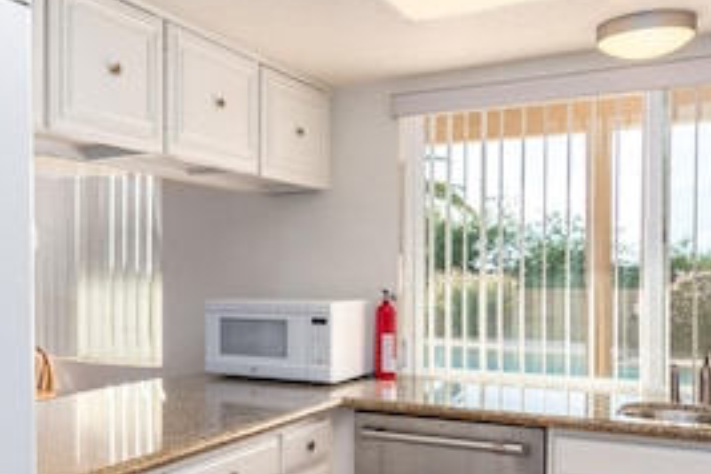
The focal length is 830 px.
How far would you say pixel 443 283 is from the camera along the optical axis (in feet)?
11.8

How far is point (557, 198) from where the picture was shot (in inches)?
136

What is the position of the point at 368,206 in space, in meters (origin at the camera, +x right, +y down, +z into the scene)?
(0.03, -0.13, 3.69)

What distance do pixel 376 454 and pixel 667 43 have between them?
1.60 metres

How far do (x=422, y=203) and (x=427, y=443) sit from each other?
3.81 feet

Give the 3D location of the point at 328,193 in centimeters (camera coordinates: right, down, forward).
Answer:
(-14, -19, 375)

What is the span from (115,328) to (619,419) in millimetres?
2171

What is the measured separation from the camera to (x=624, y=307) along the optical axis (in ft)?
11.0

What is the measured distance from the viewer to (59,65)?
2.10 meters

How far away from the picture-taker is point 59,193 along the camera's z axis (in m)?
3.72

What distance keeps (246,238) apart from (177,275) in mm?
380

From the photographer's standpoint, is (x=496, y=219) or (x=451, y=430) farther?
(x=496, y=219)

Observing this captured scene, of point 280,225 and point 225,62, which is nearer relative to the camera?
point 225,62

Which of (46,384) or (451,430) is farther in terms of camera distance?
(46,384)

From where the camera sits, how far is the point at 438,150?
366 cm

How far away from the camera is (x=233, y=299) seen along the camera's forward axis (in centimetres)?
362

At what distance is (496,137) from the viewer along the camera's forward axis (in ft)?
11.7

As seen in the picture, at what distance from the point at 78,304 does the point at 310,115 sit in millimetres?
1387

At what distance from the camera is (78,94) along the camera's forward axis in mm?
2162

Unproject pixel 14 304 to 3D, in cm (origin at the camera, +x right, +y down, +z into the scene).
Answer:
(-51, 10, 117)

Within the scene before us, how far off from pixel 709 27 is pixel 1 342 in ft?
9.13
